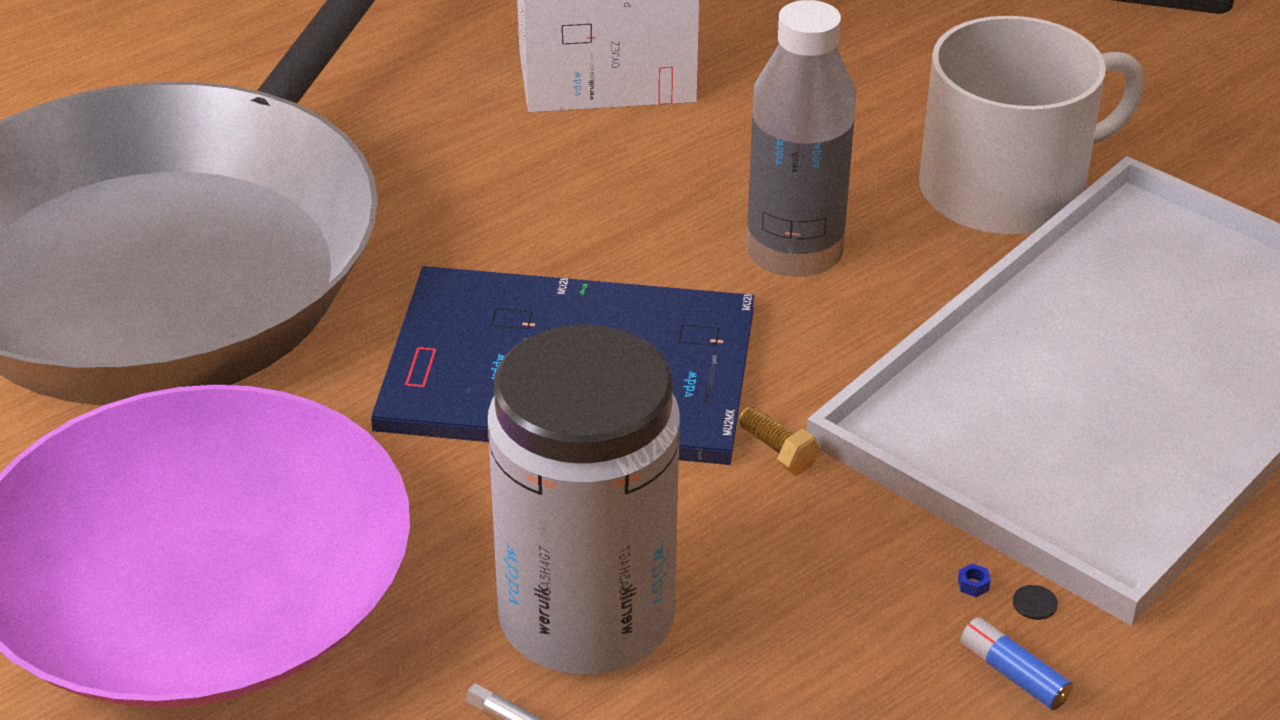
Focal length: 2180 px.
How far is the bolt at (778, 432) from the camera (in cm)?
106.5
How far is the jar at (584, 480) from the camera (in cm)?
93.3
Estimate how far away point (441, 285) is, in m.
1.11
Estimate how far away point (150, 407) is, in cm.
99.5
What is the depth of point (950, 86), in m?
1.13
